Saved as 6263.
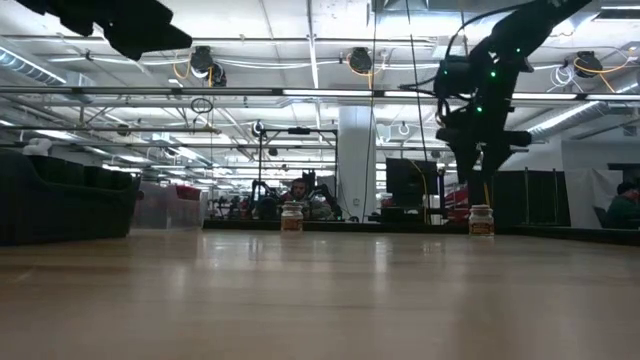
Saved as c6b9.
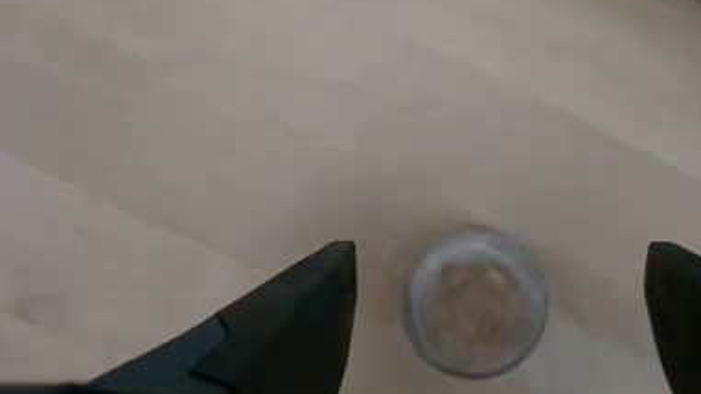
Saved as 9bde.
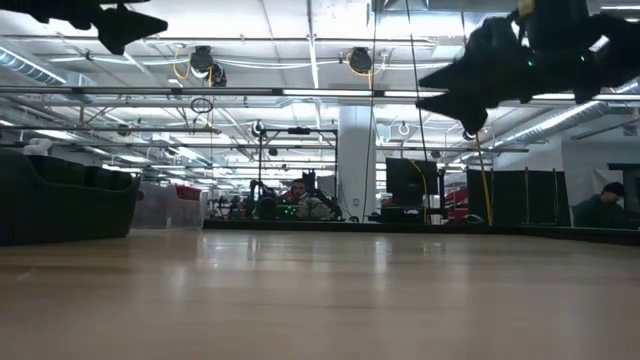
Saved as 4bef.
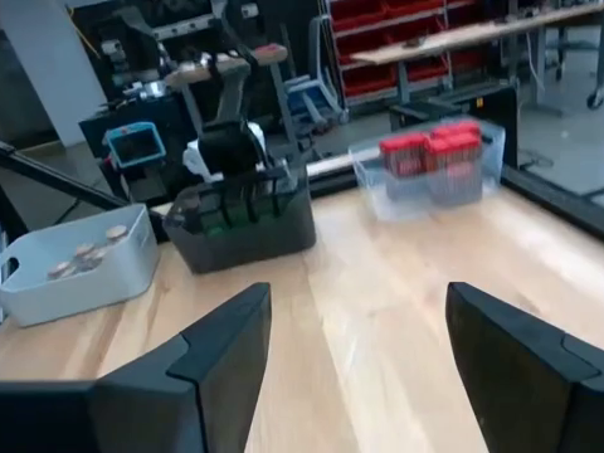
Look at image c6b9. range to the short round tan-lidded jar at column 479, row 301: 6.0 inches
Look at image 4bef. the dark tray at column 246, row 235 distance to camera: 20.5 inches
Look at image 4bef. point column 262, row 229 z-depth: 20.4 inches
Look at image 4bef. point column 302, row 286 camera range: 18.6 inches
